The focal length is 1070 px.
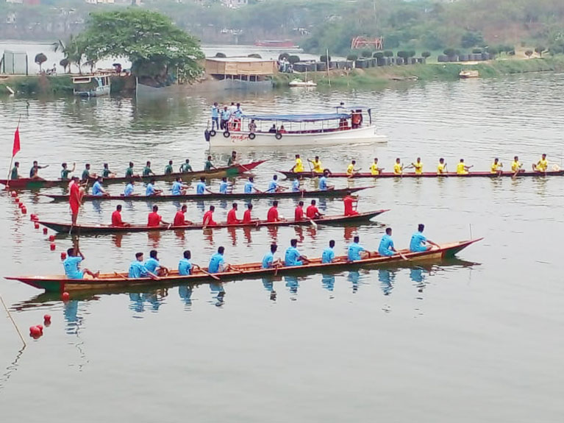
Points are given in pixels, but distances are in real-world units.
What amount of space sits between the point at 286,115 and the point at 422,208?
60.5 ft

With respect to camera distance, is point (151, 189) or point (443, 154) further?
point (443, 154)

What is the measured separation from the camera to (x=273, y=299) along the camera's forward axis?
112ft

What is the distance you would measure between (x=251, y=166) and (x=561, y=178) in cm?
1605

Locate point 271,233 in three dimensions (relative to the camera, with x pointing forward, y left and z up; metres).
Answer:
(42.40, 0.41, -0.87)

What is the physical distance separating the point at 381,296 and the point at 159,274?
23.5 ft

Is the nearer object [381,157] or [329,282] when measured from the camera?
[329,282]

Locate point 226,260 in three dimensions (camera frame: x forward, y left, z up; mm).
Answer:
(38397, 1980, -1769)

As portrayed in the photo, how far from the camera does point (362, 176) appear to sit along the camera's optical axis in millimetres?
54678

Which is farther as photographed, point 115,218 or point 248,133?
point 248,133

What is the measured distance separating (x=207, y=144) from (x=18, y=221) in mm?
24245

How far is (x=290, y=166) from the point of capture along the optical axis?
60.1m

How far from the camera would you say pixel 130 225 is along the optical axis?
41.8 meters

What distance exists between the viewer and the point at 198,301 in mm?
33737

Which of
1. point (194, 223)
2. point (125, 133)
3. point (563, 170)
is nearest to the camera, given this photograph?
point (194, 223)

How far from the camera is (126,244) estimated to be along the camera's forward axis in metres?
40.5

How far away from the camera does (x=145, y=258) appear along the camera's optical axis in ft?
127

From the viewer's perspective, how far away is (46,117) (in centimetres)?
7916

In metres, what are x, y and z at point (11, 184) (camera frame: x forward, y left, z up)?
(50.65, 12.83, 1.29)

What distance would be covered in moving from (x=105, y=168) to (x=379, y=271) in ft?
63.4

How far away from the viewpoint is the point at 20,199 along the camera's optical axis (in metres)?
48.8

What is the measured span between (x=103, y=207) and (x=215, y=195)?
5.10 metres

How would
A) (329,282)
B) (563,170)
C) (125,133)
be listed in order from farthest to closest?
(125,133), (563,170), (329,282)
